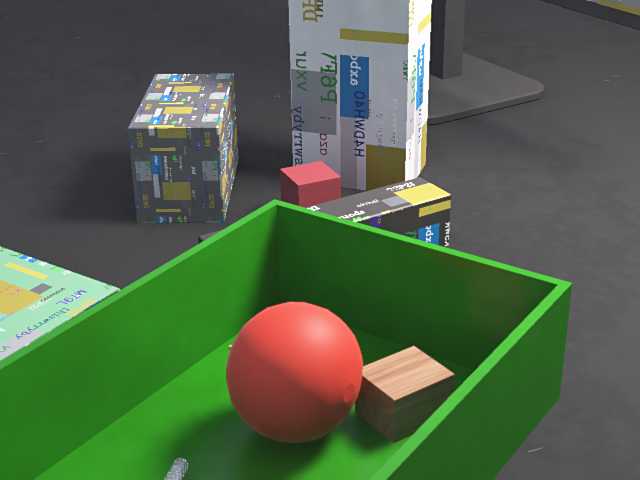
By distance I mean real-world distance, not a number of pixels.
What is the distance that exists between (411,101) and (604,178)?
0.18m

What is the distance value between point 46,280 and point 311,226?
18.3 centimetres

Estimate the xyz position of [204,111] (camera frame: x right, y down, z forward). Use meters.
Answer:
(-0.089, -0.098, 0.803)

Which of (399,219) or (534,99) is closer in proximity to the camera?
(399,219)

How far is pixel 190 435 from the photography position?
56.8 centimetres

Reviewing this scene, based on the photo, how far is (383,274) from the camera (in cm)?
63.2

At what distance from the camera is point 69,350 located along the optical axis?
1.755 feet

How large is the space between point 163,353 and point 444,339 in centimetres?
16.6

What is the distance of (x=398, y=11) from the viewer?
783 mm

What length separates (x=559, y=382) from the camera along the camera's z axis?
59.1 cm

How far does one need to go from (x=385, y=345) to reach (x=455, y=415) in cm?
17.7

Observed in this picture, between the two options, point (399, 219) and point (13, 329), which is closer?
point (13, 329)

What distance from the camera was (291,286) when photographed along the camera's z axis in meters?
0.68

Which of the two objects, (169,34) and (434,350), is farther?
(169,34)

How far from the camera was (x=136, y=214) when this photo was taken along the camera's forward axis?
80.6 cm

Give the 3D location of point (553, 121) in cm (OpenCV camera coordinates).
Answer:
(22.2, -11.3, 99.6)

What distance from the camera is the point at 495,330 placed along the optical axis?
60.0cm
